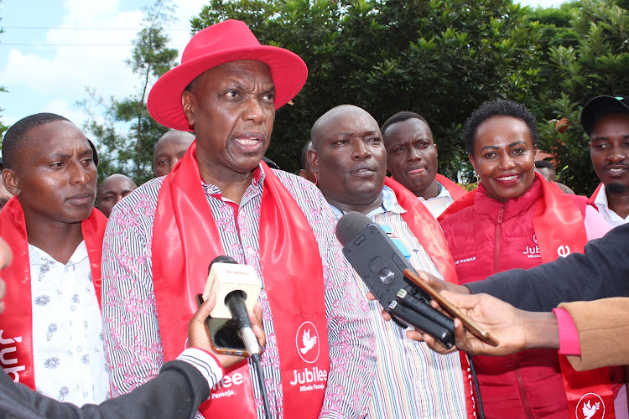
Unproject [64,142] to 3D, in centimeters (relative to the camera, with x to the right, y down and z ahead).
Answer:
(-128, -34, 289)

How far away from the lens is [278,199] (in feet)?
8.42

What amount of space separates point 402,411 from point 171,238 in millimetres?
1451

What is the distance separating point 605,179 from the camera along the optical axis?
3920mm

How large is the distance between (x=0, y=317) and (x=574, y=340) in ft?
8.12

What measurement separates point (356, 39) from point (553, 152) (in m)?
5.28

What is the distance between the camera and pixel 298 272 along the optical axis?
241 centimetres

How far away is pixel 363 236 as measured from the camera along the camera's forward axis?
6.48ft

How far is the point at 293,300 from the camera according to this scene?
2.36 m

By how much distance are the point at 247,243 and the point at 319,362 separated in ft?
1.91

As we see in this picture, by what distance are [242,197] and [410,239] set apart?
3.80ft

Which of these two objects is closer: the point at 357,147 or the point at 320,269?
the point at 320,269

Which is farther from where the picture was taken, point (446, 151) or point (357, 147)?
point (446, 151)

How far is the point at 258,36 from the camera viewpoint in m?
11.6

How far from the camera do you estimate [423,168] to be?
4.86m

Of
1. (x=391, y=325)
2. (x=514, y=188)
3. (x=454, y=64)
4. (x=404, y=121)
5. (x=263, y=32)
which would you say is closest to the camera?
(x=391, y=325)

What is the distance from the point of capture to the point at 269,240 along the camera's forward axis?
8.04ft

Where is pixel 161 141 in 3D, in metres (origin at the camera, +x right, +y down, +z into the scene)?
(-1.45, -0.65, 5.34)

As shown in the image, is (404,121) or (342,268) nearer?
(342,268)

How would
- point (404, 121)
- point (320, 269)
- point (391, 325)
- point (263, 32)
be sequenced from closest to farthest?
1. point (320, 269)
2. point (391, 325)
3. point (404, 121)
4. point (263, 32)

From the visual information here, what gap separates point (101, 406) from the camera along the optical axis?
148 centimetres

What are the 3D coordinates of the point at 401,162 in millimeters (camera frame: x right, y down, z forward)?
(758, -414, 4938)

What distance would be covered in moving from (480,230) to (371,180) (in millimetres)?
731
